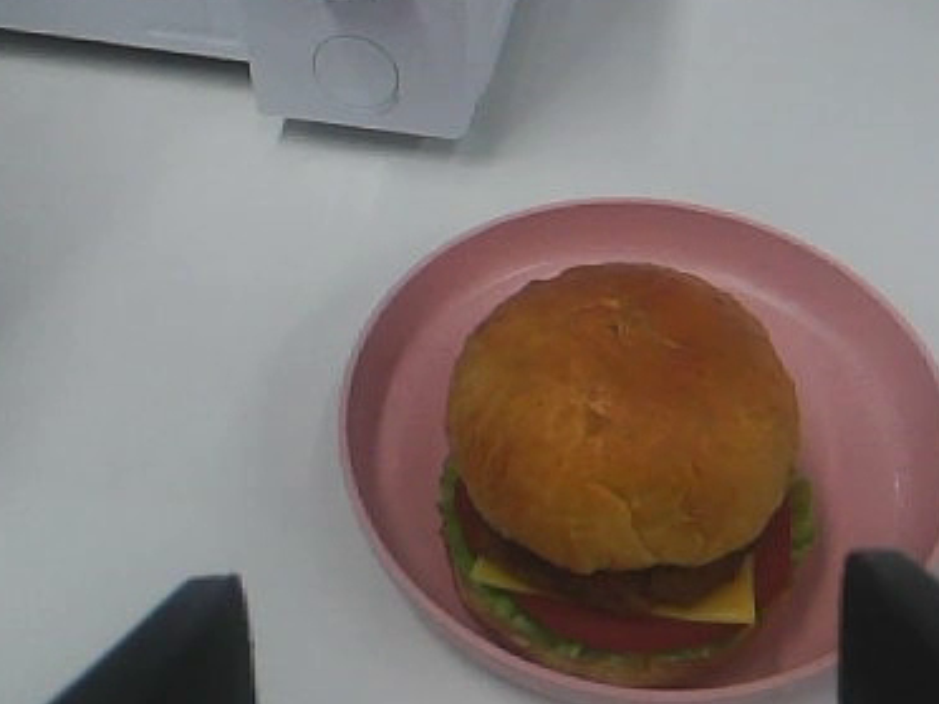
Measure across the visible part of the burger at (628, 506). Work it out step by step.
Physical size ≈ 12.2 cm
Opposite edges: (628, 263), (628, 685)
Size in the image = 685 - 263 = 422 px
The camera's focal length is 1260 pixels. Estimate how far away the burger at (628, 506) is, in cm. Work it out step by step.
Depth = focal length · physical size / size in the image = 1260 · 12.2 / 422 = 36.4 cm
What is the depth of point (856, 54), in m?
0.614
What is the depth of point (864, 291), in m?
0.464
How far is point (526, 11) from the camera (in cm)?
63.0
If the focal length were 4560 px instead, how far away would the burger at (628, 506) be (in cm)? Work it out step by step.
Depth = focal length · physical size / size in the image = 4560 · 12.2 / 422 = 131.8 cm
